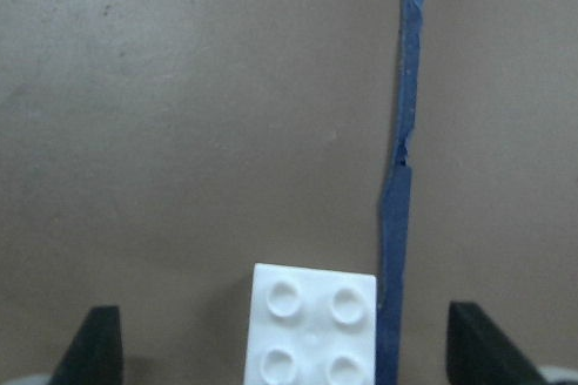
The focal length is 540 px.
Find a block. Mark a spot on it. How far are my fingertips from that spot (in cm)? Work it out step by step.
Where the fingertips would meet: pixel (282, 322), depth ≈ 16.0 cm
Block: pixel (313, 321), depth ≈ 13.5 cm
Ahead = object depth − fingertip depth = 13.5 − 16.0 = -2.5 cm
Right of the fingertips ≈ 0.6 cm
Down from the fingertips ≈ -0.9 cm
Total distance = √(ahead² + right² + down²) = √((-2.5)² + 0.6² + (-0.9)²) = 2.7 cm
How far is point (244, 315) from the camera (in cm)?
15.5
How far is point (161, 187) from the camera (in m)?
0.168
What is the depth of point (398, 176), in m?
0.170
